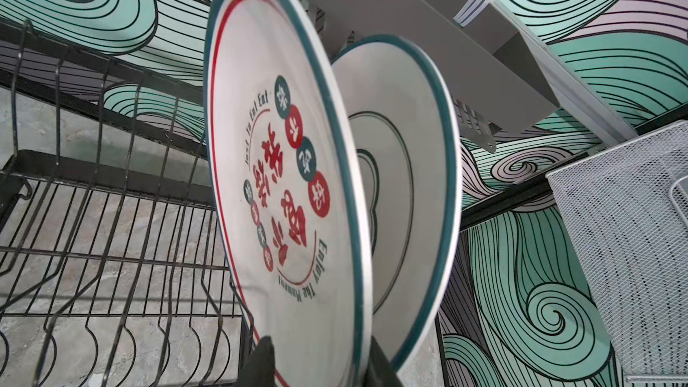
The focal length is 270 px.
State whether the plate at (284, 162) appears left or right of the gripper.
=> left
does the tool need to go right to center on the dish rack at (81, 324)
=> No.
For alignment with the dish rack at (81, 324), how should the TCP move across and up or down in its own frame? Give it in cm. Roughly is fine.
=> left by 26, down by 17
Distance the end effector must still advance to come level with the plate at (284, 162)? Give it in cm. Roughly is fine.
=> 5
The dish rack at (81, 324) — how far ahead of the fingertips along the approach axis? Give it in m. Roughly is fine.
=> 0.15
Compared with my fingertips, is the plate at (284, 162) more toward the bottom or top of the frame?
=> Top.
